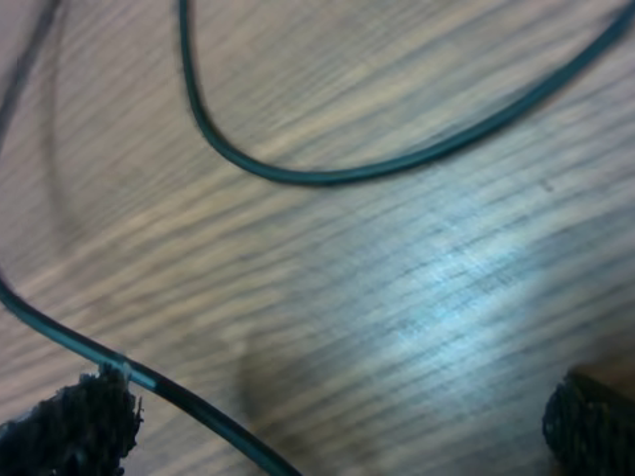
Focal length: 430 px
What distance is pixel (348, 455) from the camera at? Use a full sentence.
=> The distance from the camera to pixel (348, 455) is 11.4 centimetres.
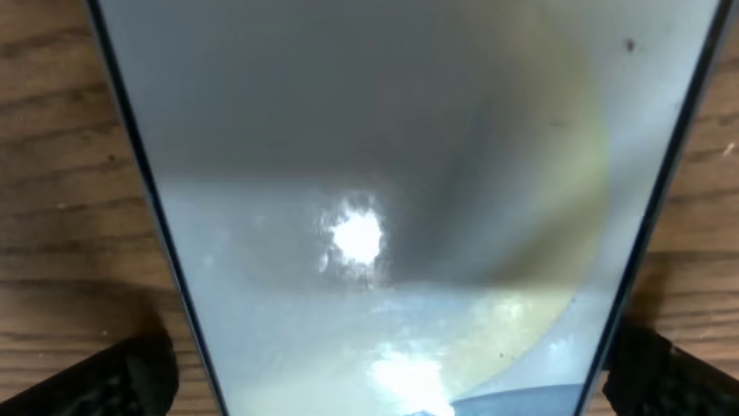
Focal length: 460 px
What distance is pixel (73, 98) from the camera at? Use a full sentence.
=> The distance from the camera to pixel (73, 98) is 6.7 centimetres.
